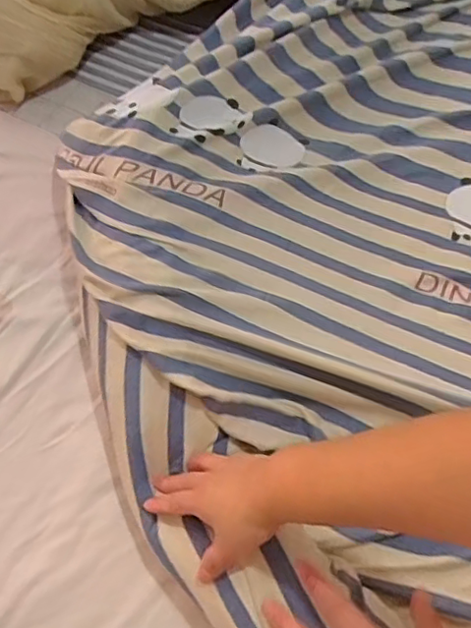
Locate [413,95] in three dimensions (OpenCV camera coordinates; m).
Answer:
(0.278, -0.341, 0.883)

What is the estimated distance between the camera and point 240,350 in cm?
60.8

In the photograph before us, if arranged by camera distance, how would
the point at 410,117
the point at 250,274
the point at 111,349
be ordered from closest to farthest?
1. the point at 111,349
2. the point at 250,274
3. the point at 410,117

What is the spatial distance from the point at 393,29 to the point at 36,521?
0.90 meters

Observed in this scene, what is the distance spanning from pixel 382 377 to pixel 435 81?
544 mm

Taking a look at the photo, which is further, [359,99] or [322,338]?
[359,99]

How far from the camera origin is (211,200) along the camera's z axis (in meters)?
0.69

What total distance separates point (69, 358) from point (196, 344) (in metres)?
0.19

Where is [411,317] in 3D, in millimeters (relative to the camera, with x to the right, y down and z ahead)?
(208, 3, 698)

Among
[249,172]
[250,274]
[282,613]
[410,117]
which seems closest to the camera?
[282,613]

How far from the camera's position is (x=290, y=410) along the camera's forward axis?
0.62 metres

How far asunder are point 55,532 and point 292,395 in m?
0.29

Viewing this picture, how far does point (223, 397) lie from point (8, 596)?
289 mm

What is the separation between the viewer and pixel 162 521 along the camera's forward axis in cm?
56.3

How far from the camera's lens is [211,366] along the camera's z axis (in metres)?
0.60

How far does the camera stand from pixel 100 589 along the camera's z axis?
23.32 inches

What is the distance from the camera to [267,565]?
0.52 metres

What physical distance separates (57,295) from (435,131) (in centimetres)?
59.1

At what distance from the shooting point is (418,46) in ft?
2.99

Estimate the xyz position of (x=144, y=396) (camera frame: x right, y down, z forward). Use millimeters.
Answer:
(-93, 83, 586)

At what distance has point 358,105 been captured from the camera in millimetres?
847

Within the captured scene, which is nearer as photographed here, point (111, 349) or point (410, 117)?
point (111, 349)

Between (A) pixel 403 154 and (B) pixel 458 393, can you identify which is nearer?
(B) pixel 458 393
